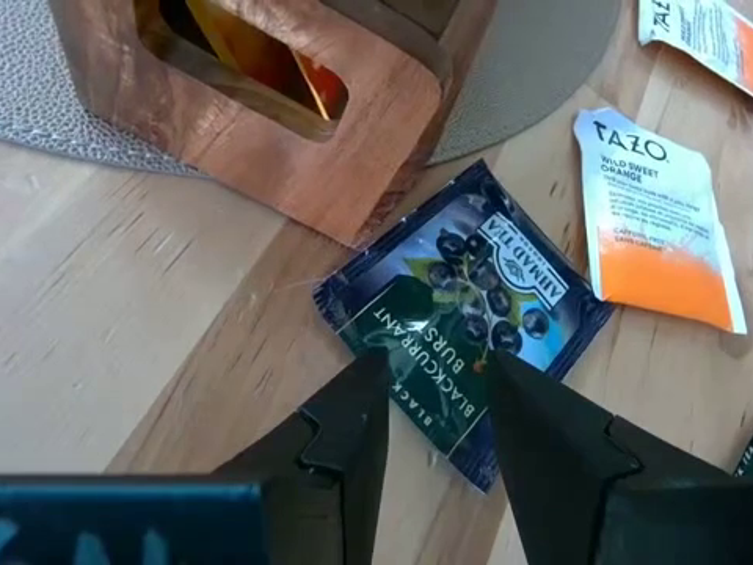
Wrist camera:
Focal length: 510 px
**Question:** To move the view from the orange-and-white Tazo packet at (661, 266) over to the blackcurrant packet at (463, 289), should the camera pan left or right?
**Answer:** Left

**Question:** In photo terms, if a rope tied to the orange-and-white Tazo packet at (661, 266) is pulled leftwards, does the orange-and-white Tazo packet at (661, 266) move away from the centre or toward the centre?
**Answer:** Toward the centre

